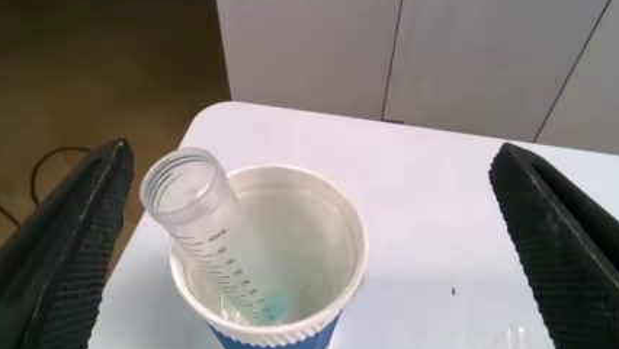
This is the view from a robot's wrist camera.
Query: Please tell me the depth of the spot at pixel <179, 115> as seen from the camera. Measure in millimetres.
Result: Roughly 1453 mm
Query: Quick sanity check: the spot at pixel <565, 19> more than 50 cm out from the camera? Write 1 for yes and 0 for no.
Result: 1
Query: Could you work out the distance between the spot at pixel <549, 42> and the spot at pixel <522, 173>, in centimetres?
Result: Roughly 108.3 cm
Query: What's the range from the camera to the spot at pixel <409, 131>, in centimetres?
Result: Roughly 34.4 cm
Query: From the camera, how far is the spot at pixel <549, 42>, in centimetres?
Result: Roughly 104.8 cm
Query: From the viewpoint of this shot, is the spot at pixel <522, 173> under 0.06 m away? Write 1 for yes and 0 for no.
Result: 0
